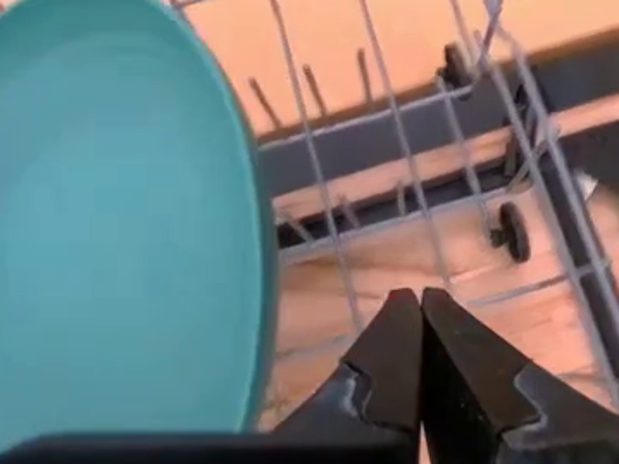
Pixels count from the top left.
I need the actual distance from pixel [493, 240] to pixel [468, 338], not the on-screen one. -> About 13.6 inches.
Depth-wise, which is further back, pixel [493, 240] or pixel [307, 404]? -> Pixel [493, 240].
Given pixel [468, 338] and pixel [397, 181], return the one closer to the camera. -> Pixel [468, 338].
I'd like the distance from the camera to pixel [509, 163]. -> About 16.2 inches.
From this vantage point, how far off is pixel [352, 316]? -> About 16.4 inches.
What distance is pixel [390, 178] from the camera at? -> About 17.0 inches.
